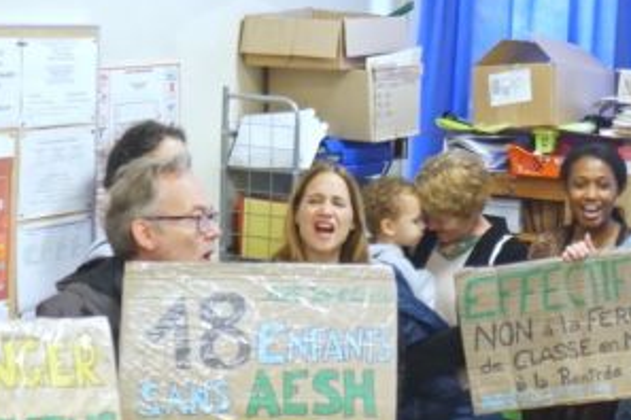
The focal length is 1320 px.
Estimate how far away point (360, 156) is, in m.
4.34
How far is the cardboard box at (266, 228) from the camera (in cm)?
406.6
